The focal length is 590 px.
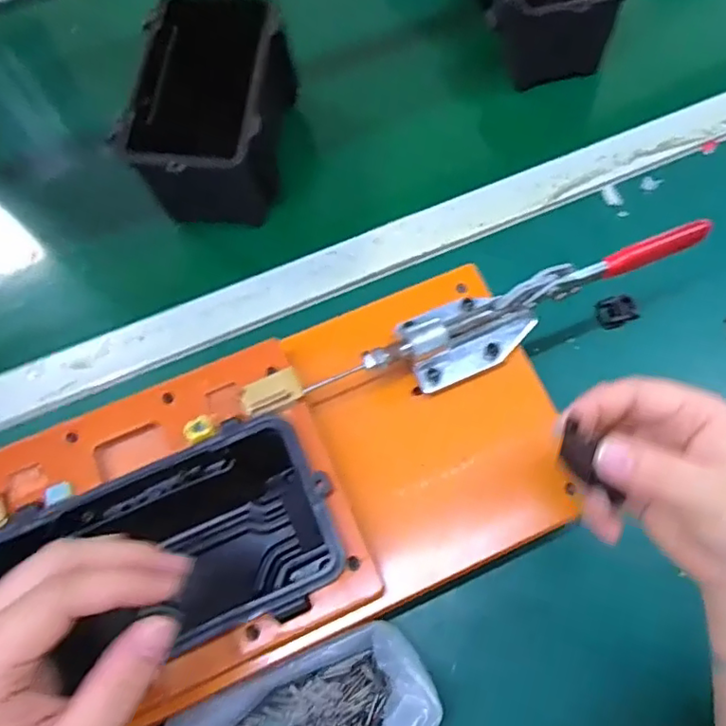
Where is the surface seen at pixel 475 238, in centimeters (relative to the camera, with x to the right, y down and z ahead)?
(9.7, -10.3, 50.2)

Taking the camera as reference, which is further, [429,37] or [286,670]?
[429,37]

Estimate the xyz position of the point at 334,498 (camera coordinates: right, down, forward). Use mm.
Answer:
(-15, 74, 316)

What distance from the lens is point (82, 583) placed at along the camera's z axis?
23.1 cm

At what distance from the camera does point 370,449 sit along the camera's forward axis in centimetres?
39.3

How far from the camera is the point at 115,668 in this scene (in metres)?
0.223

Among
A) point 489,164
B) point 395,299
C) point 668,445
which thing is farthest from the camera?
point 489,164

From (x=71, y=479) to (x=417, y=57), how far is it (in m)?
0.490

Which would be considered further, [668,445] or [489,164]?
[489,164]

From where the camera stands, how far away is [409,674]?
1.097ft

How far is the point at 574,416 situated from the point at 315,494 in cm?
14.2

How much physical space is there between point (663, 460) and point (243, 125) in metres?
0.394

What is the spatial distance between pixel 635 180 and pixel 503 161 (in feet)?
0.635

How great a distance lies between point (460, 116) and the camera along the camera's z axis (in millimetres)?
639

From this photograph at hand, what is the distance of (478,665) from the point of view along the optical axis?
37.0 cm

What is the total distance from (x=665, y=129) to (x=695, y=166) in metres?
0.049

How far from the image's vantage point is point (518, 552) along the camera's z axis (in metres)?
0.390

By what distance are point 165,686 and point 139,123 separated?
0.399m

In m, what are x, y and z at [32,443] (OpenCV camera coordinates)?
(-0.181, 0.047, 0.349)

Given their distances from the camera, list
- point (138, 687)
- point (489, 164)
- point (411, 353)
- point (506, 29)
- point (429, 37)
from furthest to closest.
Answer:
point (489, 164) > point (429, 37) > point (506, 29) > point (411, 353) > point (138, 687)

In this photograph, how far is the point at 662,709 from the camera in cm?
33.9

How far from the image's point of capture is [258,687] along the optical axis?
13.85 inches

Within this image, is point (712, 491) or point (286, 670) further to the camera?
point (286, 670)
